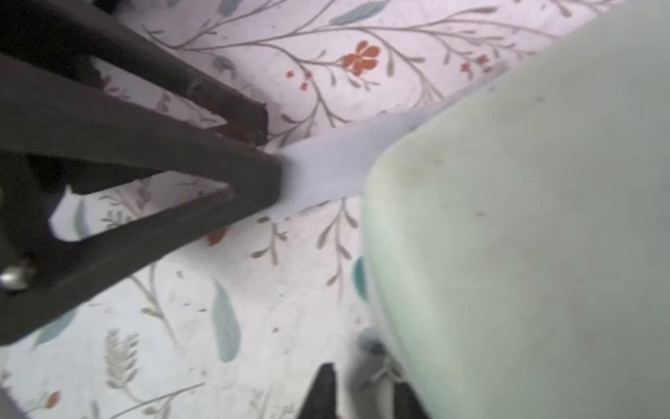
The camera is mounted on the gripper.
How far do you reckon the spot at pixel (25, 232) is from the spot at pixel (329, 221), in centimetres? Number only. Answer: 8.1
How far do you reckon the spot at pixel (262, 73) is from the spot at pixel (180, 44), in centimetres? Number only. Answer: 6.5
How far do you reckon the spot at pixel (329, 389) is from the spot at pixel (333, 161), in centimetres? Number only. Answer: 6.8
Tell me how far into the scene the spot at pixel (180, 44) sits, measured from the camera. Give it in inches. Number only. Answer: 7.2
